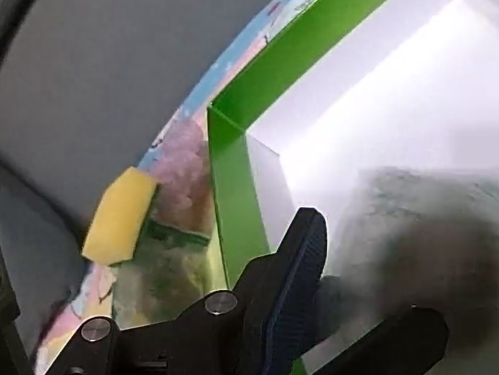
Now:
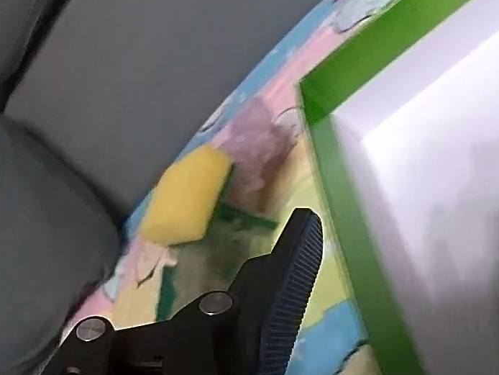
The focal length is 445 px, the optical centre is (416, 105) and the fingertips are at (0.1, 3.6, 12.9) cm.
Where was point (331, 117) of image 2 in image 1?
[246, 136]
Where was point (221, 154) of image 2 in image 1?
[146, 176]
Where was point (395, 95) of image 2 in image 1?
[311, 107]
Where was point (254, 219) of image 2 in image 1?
[187, 237]
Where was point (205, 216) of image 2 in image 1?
[132, 236]
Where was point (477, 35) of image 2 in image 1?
[386, 45]
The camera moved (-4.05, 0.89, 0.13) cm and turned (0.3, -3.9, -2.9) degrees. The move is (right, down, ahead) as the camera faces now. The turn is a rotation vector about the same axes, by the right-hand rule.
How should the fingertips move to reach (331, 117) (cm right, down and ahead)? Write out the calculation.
In image 1: (246, 136)
Lens distortion: too large to triangulate
Depth ≈ 29.4 cm
Right of the camera = (x - centre x) · depth / focal length = (331 - 416) · 29.4 / 445 = -5.6 cm
Down from the camera = (y - centre y) · depth / focal length = (117 - 105) · 29.4 / 445 = 0.8 cm
Offset = (right, down, depth) - fingertips = (-5.6, 0.8, 29.4) - (0.1, 3.6, 12.9) = (-5.7, -2.8, 16.5) cm
Between the fingers? no
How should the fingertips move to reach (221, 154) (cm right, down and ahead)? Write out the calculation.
In image 1: (146, 176)
Lens distortion: too large to triangulate
Depth ≈ 28.1 cm
Right of the camera ≈ -13.3 cm
Down from the camera ≈ 3.4 cm
Offset = (right, down, depth) - fingertips = (-13.3, 3.4, 28.1) - (0.1, 3.6, 12.9) = (-13.4, -0.2, 15.2) cm
Between the fingers? no
